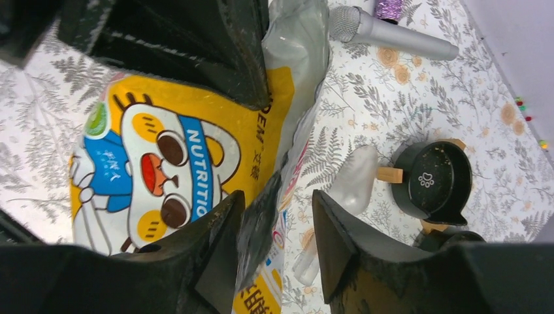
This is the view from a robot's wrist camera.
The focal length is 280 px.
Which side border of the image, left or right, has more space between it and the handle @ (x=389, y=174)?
Left
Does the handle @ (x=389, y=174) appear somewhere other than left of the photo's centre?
Yes
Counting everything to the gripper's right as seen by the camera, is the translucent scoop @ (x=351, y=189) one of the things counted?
Yes
